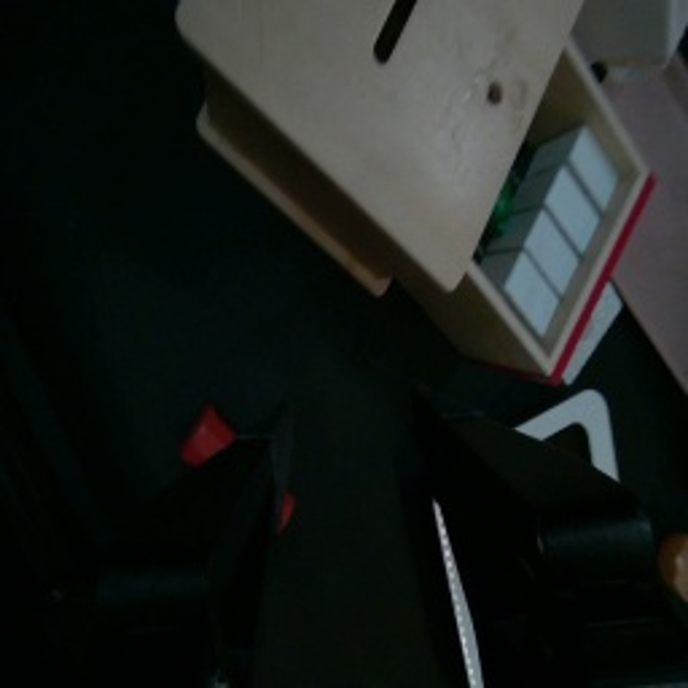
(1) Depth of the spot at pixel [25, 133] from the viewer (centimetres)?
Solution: 27cm
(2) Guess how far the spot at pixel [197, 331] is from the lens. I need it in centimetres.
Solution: 29cm
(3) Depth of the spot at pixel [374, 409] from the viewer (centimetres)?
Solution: 33cm
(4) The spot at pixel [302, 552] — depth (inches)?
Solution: 13in
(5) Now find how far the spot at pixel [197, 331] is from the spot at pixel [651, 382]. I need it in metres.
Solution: 0.41m
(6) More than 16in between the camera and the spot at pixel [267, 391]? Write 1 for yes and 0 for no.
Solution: 0
